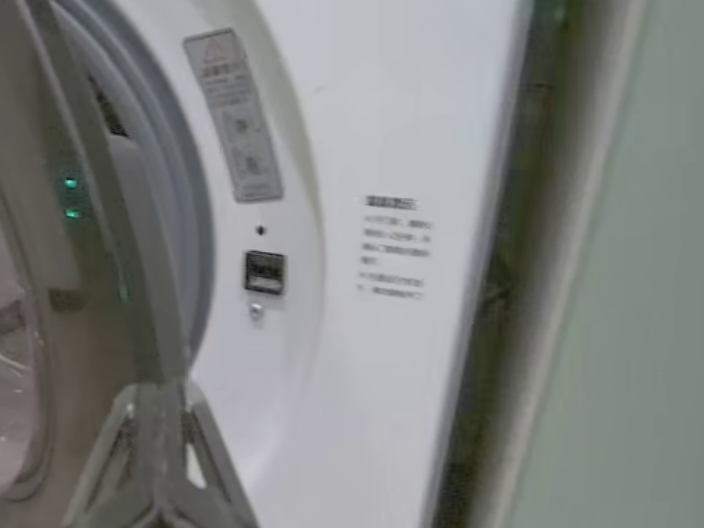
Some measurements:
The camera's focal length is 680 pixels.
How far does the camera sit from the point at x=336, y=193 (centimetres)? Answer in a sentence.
In camera coordinates, the point at x=336, y=193 has a depth of 31.6 cm.
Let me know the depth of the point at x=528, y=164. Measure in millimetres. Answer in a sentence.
Measured from the camera, the point at x=528, y=164 is 322 mm away.
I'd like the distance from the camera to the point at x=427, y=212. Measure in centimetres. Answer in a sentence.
Along the camera's viewing axis, the point at x=427, y=212 is 31.3 cm out.
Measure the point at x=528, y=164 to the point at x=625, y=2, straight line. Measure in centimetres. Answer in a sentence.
In the real scene, the point at x=528, y=164 and the point at x=625, y=2 are separated by 7.0 cm, point to point.
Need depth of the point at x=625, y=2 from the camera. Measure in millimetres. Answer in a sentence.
In camera coordinates, the point at x=625, y=2 has a depth of 281 mm.
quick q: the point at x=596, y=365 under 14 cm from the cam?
No.
